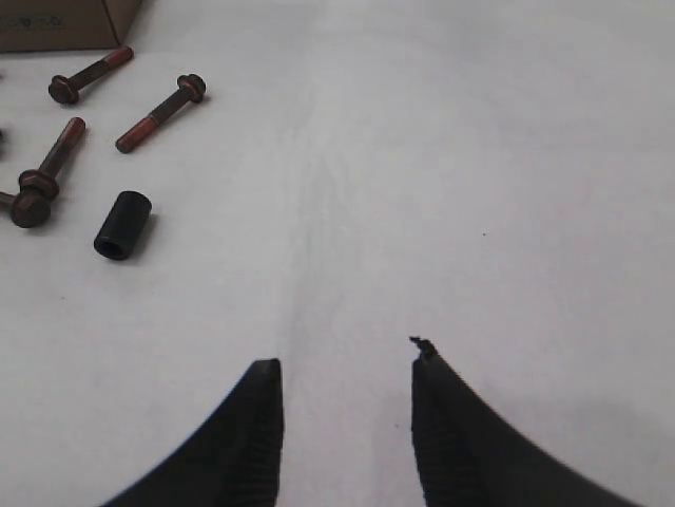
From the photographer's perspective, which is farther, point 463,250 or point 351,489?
point 463,250

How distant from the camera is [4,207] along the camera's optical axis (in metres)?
0.29

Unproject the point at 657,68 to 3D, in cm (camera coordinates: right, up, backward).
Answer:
(24.9, 12.9, -41.1)

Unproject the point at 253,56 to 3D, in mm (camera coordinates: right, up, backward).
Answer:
(-71, 140, -416)

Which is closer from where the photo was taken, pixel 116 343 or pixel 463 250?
pixel 116 343

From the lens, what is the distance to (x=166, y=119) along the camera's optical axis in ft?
1.16

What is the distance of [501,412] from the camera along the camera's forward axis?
0.713 ft

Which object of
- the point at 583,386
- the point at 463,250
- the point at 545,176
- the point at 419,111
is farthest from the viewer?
the point at 419,111

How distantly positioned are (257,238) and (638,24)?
1.322 ft

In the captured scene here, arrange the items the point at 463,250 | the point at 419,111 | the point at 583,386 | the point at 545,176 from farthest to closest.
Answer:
the point at 419,111 > the point at 545,176 > the point at 463,250 > the point at 583,386

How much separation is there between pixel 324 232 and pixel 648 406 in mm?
171

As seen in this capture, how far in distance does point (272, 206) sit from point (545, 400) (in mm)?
173

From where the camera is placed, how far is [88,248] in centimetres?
27.6

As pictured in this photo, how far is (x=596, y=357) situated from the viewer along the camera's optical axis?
9.31 inches

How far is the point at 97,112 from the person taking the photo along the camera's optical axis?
0.36 metres

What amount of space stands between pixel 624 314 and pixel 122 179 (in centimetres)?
28.5

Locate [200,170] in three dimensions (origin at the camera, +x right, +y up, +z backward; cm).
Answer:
(-8.8, 3.8, -32.0)

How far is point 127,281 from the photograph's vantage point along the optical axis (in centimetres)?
26.1

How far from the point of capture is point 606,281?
0.874 ft

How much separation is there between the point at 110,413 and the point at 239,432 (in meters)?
0.16

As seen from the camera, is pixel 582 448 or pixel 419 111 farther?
pixel 419 111

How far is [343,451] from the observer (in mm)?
206

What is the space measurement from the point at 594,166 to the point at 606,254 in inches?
2.94
